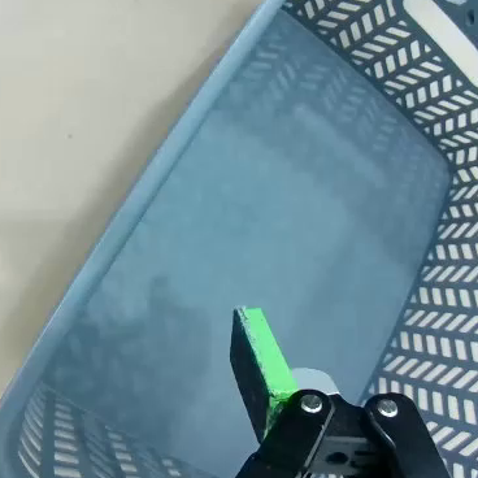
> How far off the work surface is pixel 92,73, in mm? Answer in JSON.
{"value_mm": 0}
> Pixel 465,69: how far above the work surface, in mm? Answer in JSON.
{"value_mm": 67}
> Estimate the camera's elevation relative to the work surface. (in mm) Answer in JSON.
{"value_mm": 247}
